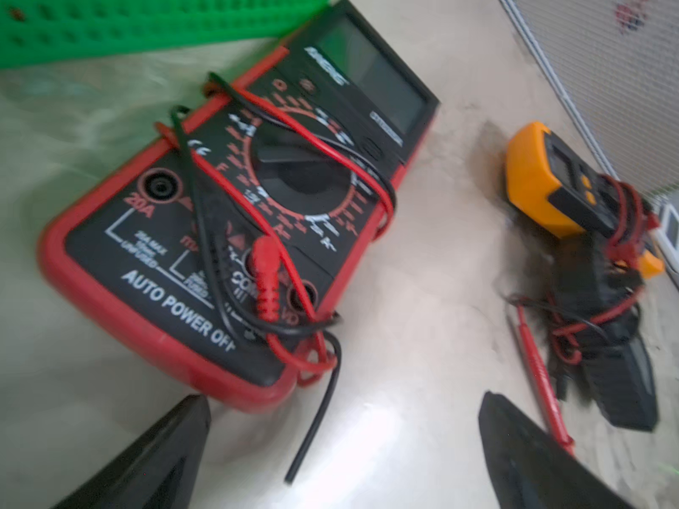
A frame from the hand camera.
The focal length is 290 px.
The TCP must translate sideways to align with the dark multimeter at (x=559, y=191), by 14.1cm to the right.
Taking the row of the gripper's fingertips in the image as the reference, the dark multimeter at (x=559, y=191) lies above it.
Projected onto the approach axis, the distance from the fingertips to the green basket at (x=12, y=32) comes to 5.6cm.
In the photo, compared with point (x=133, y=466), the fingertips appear higher.
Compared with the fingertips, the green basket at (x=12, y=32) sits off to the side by 11.4cm to the left.
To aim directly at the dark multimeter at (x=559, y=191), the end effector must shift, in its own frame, up.
